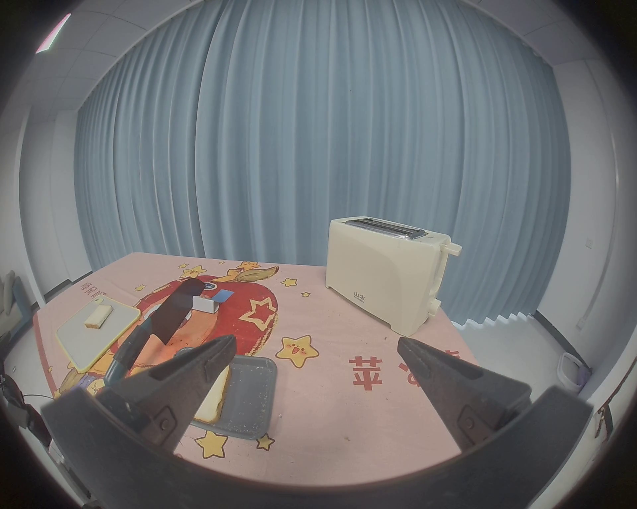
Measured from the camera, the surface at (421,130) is 70.9 centimeters away.
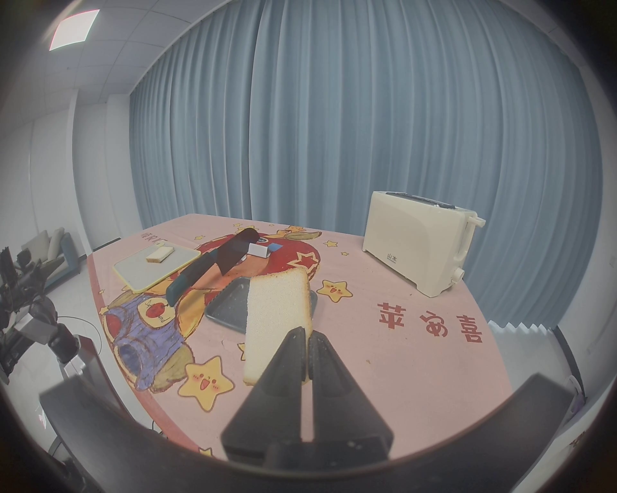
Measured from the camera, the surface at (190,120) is 113.6 centimeters away.
